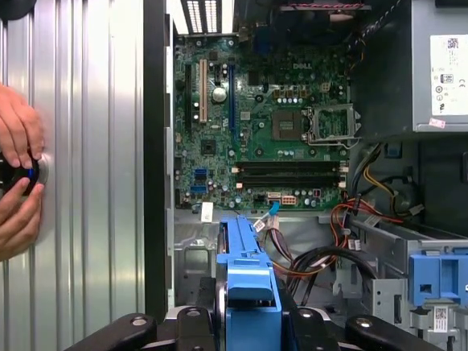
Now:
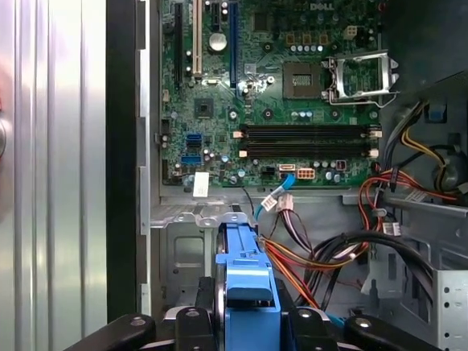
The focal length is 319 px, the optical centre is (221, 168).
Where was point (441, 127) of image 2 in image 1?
[397, 161]
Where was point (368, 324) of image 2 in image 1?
on the gripper
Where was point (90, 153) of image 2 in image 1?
[116, 182]
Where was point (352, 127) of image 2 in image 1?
[326, 163]
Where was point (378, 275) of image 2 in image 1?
[343, 280]
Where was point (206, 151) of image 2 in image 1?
[210, 183]
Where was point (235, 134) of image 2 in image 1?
[233, 170]
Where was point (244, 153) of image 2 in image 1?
[240, 185]
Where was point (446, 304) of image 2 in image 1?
[379, 303]
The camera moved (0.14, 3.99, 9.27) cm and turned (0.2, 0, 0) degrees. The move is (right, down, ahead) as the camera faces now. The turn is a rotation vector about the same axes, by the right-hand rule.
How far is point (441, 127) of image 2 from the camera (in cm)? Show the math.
Match in image 1: (397, 161)
Lens distortion: small
Corrected for the turn = (397, 161) rotated by (-0.2, 0, 0) degrees = (397, 162)
Disparity in x = 397 - 441 = -44 px
Pixels from centre = 397 - 221 = 176 px
Depth = (focal length · move right - pixels from centre · move ahead) / disparity = (319 · 0.14 - 176 · 9.27) / (-44) = (44.66 - 1631.52) / (-44) = -1586.86 / (-44) = 36.1 cm
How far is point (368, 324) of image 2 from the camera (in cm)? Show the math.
Match in image 1: it moves with the camera, so can't triangulate
Estimated depth ≈ 10.6 cm
